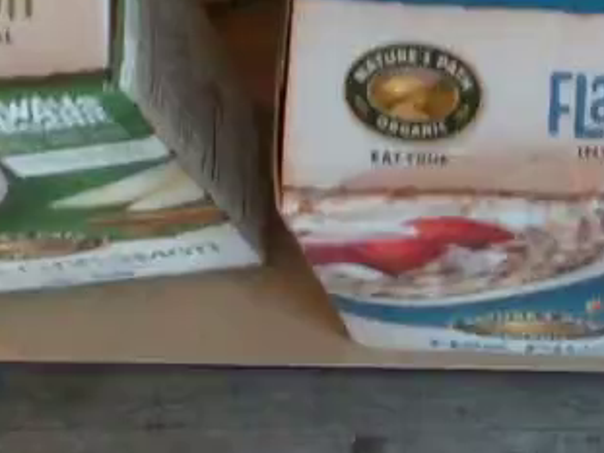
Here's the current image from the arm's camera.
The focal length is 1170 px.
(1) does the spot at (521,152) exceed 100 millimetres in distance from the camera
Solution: Yes
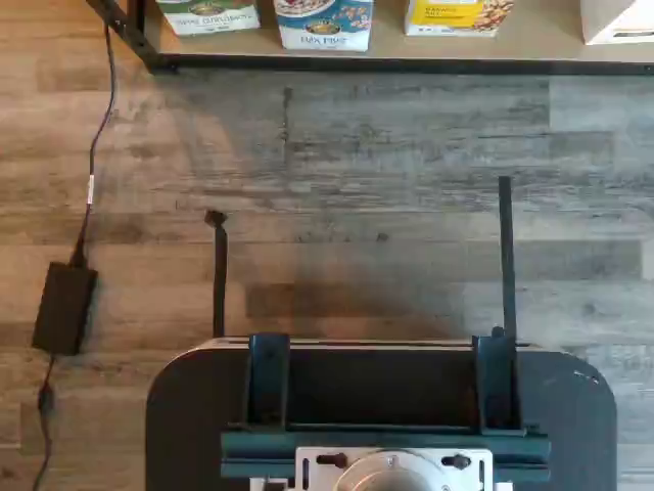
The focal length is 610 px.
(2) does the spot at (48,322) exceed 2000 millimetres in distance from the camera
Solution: No
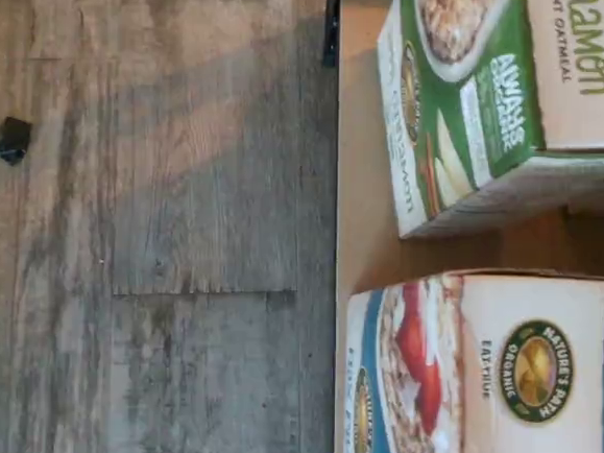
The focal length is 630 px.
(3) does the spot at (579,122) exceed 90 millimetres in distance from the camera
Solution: Yes
